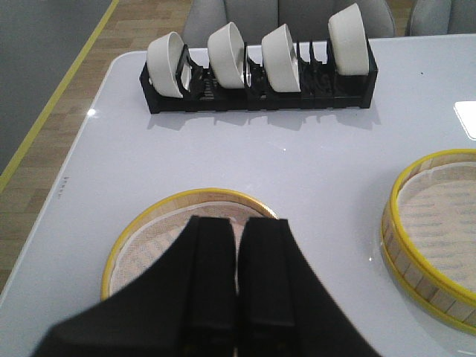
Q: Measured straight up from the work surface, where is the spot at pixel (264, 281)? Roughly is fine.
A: 355 millimetres
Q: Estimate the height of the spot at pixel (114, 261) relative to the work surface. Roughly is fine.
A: 57 millimetres
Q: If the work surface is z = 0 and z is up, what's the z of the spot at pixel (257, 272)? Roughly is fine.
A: 353 millimetres
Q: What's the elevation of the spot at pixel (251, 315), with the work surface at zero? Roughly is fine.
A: 361 millimetres
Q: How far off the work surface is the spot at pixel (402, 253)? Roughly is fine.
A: 50 millimetres
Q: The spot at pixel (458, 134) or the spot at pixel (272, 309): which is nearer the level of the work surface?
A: The spot at pixel (458, 134)
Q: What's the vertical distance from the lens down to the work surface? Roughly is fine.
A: 434 millimetres
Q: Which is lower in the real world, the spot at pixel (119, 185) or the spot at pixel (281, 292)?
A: The spot at pixel (119, 185)
